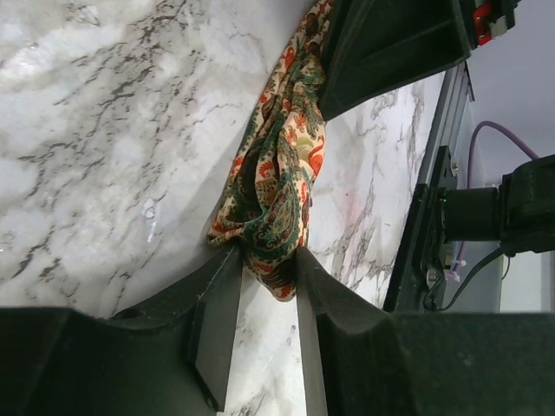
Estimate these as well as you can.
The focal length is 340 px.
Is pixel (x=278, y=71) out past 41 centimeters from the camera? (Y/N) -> N.
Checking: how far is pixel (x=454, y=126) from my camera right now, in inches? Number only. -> 20.1
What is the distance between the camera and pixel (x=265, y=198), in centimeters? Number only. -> 15.1
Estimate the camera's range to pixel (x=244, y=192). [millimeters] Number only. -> 158
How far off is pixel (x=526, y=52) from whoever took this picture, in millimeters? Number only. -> 509
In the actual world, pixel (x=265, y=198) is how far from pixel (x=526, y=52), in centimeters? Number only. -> 57.4
